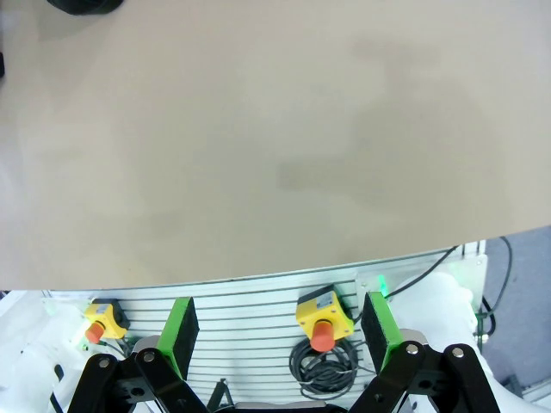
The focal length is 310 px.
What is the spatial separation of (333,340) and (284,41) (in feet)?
1.342

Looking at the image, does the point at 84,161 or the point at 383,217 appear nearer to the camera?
the point at 383,217

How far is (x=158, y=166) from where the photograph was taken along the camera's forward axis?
1.075 ft

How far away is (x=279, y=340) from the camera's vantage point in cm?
60.0

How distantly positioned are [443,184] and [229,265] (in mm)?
259

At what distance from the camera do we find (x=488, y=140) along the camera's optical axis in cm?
26.5

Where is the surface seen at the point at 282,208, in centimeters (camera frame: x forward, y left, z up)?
(32.8, -0.9, 0.4)

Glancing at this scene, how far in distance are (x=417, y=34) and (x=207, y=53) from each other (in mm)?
203

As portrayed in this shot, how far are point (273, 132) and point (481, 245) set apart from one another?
0.414 m

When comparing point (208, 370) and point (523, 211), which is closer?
point (523, 211)

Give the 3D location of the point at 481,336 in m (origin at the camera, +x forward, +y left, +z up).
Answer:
(0.432, -0.363, -0.218)

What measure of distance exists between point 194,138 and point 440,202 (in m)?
0.268

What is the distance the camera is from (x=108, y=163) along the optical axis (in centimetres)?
33.5

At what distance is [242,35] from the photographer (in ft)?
0.856

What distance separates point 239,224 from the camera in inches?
13.52

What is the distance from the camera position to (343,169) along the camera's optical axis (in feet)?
0.991

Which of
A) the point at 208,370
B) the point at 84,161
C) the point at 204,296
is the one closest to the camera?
the point at 84,161

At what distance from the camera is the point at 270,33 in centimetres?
25.7

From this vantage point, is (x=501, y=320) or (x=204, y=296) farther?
(x=501, y=320)

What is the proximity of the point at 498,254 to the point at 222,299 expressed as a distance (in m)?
1.369

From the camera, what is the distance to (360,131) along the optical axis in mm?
284

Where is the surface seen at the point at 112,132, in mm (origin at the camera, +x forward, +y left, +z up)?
(318, 186, 92)

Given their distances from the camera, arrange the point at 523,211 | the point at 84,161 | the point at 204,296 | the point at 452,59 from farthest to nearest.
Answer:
the point at 204,296
the point at 84,161
the point at 523,211
the point at 452,59
